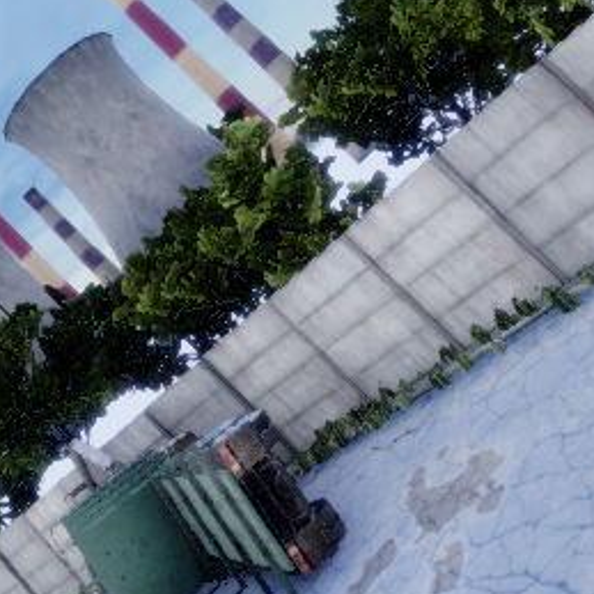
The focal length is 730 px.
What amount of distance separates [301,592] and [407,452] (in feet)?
11.3

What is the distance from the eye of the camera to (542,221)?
16383 mm

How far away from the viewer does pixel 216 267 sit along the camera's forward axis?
2176 cm

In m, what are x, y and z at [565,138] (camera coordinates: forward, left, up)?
(15.56, -5.05, 3.22)

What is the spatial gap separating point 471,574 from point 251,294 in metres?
12.2

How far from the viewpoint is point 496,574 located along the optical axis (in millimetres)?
10906

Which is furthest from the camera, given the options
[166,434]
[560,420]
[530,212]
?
[166,434]

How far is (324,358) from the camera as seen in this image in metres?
19.4

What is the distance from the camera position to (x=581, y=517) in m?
10.6

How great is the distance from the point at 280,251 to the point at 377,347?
3.51m

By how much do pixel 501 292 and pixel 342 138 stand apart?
5.81 meters

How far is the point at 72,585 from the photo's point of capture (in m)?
27.4

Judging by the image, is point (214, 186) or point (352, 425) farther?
point (214, 186)

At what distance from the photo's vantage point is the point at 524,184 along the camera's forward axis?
637 inches

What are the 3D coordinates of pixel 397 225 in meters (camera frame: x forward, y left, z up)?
(17.22, -2.09, 1.69)

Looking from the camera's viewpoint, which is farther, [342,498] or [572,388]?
[342,498]

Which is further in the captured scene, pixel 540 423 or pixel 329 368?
pixel 329 368

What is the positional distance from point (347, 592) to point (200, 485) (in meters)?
3.58

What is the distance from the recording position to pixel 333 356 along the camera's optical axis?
1928 centimetres

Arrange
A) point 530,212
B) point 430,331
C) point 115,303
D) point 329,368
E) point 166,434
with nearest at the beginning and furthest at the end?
point 530,212 < point 430,331 < point 329,368 < point 166,434 < point 115,303

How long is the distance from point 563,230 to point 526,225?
2.18 feet

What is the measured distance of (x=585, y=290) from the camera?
1578 cm

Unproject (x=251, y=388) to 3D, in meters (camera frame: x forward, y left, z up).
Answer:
(20.59, 1.42, -2.39)
